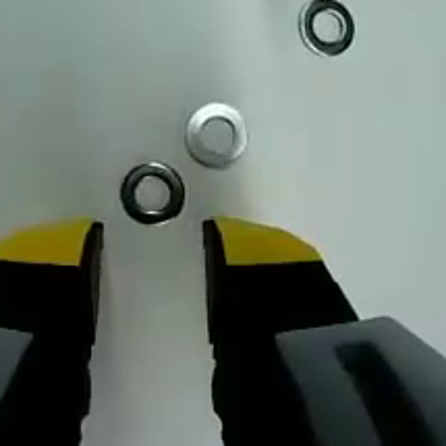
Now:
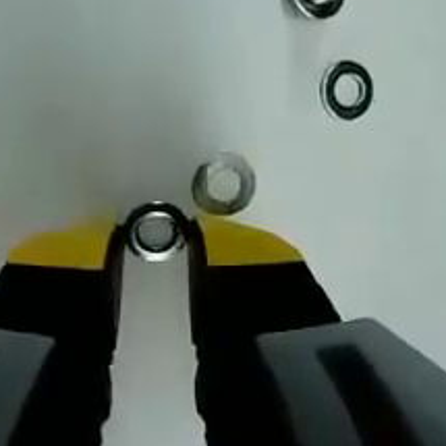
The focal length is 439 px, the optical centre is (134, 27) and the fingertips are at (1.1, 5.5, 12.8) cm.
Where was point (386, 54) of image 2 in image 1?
out of view
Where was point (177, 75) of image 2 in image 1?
[155, 37]
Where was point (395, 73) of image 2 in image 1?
[372, 4]
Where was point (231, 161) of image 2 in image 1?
[220, 111]
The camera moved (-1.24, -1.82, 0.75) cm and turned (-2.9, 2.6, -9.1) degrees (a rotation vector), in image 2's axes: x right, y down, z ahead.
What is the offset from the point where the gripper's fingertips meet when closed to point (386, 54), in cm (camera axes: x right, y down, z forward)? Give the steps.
Match in image 1: out of view, so can't triangulate
Depth ≈ 13.6 cm
Right of the camera ≈ 8.9 cm
Down from the camera ≈ 1.0 cm
From the fingertips = (right, down, depth) − fingertips = (8.9, 1.0, 13.6) − (1.1, 5.5, 12.8) = (7.8, -4.5, 0.8) cm
Is that point where the fingertips would close? no
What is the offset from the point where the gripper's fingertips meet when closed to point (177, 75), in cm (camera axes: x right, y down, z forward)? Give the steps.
Match in image 1: (155, 37)
Lens distortion: small
Without the rotation = (155, 37) rotated by (2.9, -2.6, 9.1) degrees = (135, 16)
Shift in y = 16 − 75 = -59 px
Pixels from centre = 16 − 27 = -11 px
Depth = (focal length × move down − pixels from centre × move ahead) / shift = (439 × (-1.82) − (-11) × 0.75) / (-59) = (-798.98 − (-8.25)) / (-59) = -790.73 / (-59) = 13.4 cm
Right of the camera = (x − centre x) × depth / focal length = (177 − 134) × 13.4 / 439 = 1.3 cm
Down from the camera = (y − centre y) × depth / focal length = (75 − 27) × 13.4 / 439 = 1.5 cm
From the fingertips = (right, down, depth) − fingertips = (1.3, 1.5, 13.4) − (1.1, 5.5, 12.8) = (0.2, -4.0, 0.6) cm
Is that point where the fingertips would close? no
